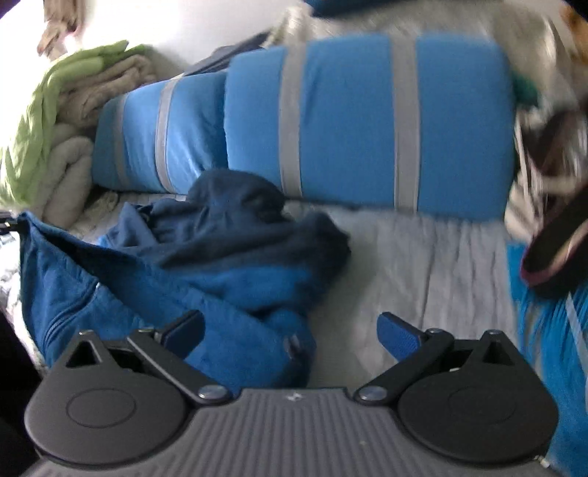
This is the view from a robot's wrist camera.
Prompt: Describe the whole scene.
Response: A dark blue garment lies crumpled on a pale grey surface, with large blue cushions with grey stripes lined up behind it. Folded or bundled fabrics, including a bright green one, are piled at the left, and dark and bright blue items hang at the right. Two black gripper fingers reach in from the bottom.

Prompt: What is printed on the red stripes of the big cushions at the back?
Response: The stripes are grey, and they look plain.

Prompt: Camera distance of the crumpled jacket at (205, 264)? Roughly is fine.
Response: 34 centimeters

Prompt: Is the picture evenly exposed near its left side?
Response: No, the upper left corner is very bright and washed out.

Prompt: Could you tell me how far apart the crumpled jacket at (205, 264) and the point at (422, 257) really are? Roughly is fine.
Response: 29 centimeters

